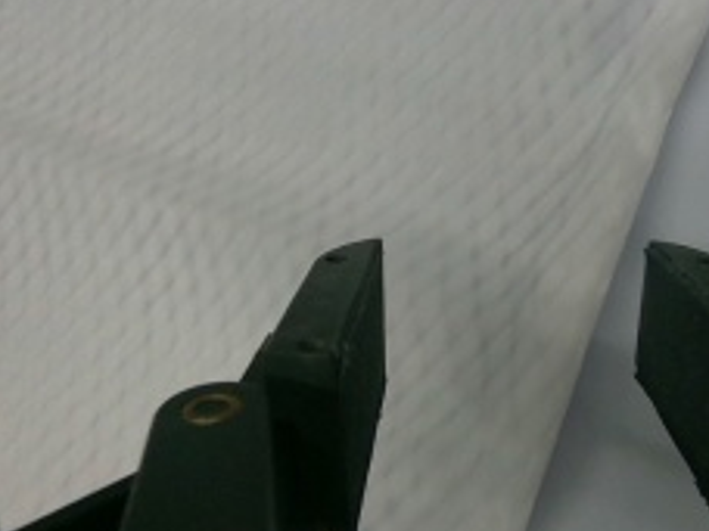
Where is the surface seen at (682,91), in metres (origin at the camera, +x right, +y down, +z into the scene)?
(0.078, -0.041, 0.150)

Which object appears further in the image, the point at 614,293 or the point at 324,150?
the point at 324,150

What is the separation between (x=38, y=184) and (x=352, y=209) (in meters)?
0.092

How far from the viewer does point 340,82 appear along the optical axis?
0.180m

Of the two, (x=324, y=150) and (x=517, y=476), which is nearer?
(x=517, y=476)

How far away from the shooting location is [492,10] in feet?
0.561

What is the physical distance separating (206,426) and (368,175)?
0.350ft

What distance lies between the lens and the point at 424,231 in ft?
0.527

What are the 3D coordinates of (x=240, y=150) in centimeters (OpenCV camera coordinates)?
(-2.9, -3.0, 18.3)

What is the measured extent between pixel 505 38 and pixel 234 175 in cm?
7.8

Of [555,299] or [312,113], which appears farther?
[312,113]

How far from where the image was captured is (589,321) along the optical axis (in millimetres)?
143

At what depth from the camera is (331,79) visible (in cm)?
18.1

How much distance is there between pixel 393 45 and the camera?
178 mm

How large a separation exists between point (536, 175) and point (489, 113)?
2.1cm

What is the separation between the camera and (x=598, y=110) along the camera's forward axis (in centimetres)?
15.4

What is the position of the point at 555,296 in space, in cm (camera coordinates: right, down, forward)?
(4.5, 0.7, 14.6)

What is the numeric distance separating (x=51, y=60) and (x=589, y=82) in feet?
0.511

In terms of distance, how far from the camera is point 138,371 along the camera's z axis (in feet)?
0.575

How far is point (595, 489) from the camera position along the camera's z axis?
13.7 centimetres

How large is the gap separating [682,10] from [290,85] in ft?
0.334
